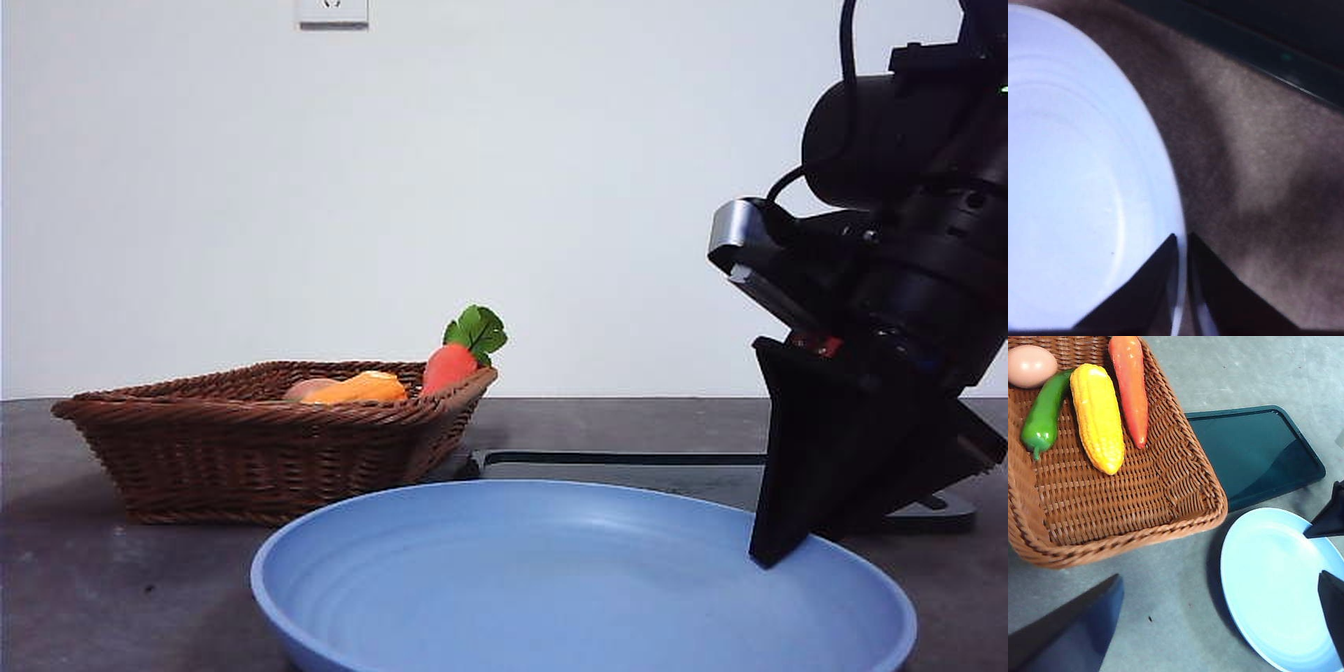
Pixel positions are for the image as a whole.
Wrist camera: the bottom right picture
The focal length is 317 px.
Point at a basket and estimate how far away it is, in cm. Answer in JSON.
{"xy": [1168, 487], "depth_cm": 37.3}
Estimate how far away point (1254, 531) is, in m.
0.41
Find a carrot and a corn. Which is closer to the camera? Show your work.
Carrot: at (1130, 384), depth ≈ 38.1 cm
Corn: at (1097, 416), depth ≈ 33.2 cm
Depths: 33.2 < 38.1
Closer to the camera: corn
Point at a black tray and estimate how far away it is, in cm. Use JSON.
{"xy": [1255, 451], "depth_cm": 49.8}
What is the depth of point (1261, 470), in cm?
48.1
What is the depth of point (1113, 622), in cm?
11.3
